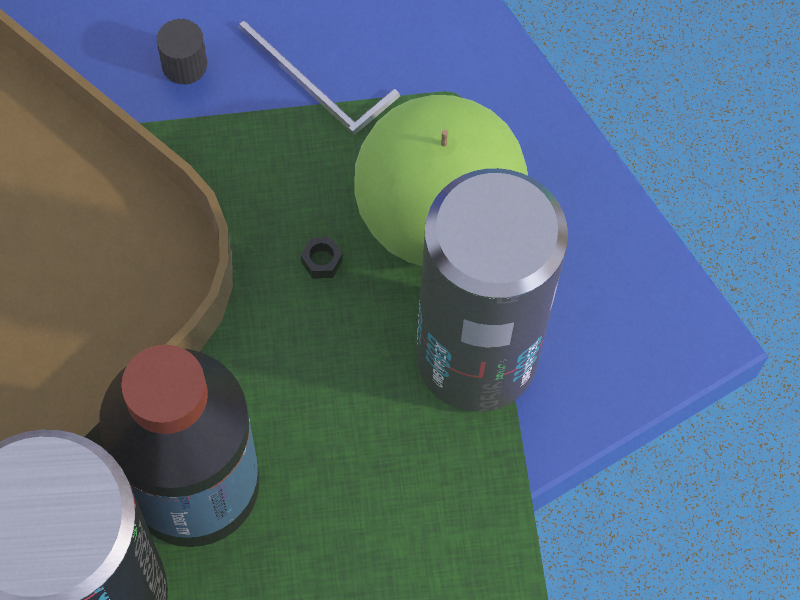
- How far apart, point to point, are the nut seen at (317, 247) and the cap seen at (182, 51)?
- 11.0 cm
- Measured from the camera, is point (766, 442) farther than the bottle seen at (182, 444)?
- Yes
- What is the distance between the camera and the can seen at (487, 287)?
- 65.0 cm
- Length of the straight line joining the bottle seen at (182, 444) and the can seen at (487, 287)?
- 12.6 cm
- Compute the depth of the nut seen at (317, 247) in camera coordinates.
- 79.6 cm
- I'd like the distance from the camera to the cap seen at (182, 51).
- 81.2 cm
